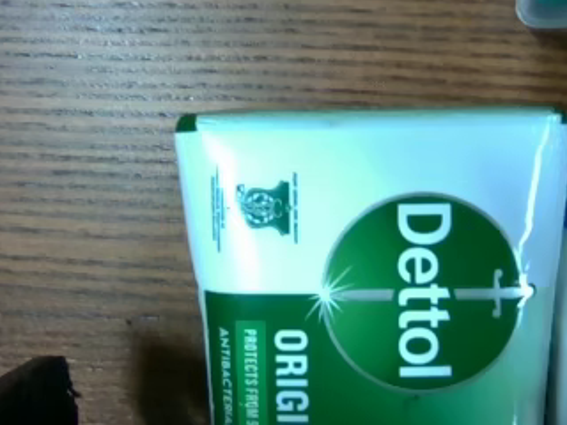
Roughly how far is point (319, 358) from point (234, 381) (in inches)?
0.55

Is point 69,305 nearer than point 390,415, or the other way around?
point 390,415

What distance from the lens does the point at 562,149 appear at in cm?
8.0

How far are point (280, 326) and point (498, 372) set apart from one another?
3.2 centimetres

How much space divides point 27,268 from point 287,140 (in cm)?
7.0

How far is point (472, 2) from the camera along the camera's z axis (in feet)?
0.329

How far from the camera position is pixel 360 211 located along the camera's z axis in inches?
3.20

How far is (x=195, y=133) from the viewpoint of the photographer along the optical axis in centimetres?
8.6

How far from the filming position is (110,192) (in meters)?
0.118

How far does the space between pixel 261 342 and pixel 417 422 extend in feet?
0.084

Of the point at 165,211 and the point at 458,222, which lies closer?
the point at 458,222

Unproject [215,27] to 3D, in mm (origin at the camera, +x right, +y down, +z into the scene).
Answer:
(-13, -35, 109)

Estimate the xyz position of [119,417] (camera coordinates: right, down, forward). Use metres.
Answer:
(-0.034, 0.042, 0.124)

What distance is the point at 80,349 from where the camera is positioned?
124 millimetres

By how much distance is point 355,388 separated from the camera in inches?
3.34

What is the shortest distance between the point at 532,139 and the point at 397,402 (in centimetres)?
4.3

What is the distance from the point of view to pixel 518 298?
0.264 feet

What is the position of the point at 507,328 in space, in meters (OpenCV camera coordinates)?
(0.032, 0.017, 0.081)

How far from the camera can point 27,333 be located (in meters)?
0.125

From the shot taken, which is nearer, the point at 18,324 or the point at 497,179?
the point at 497,179

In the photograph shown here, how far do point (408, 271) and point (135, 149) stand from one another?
0.061 metres
